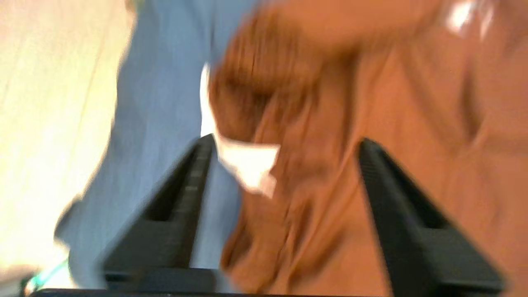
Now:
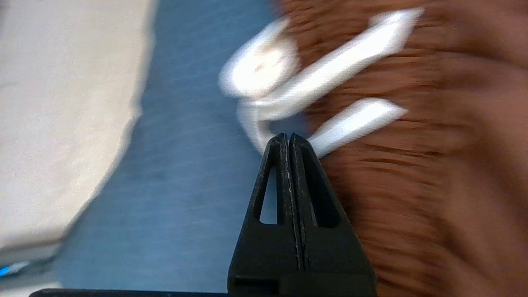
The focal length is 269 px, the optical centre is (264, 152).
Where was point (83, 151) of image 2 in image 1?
[34, 194]
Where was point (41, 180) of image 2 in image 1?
out of view
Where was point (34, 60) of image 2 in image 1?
out of view
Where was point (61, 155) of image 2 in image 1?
[8, 201]
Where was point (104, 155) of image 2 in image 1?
[57, 196]
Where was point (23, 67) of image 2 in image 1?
out of view
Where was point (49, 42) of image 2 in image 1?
out of view
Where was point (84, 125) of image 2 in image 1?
[33, 169]
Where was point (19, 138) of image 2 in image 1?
out of view
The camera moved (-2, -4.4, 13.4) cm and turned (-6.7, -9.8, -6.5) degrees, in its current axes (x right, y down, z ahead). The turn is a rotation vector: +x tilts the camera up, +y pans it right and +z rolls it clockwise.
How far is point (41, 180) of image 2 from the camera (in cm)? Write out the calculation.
Same point in image 1: out of view, so can't triangulate
Depth ~ 82.0 cm
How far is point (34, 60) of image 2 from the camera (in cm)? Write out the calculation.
Same point in image 1: out of view, so can't triangulate
Depth ~ 83.3 cm
